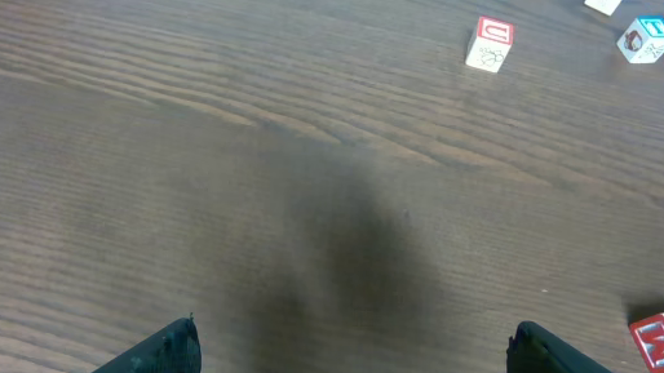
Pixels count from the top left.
Is the small cream wooden block at pixel <491, 40> more than 6 centimetres wide, edge to edge? Answer in JSON.
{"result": false}

What depth does the camera see the small cream wooden block at pixel <491, 40> at? (in centimetres) Answer in JSON.
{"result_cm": 34}

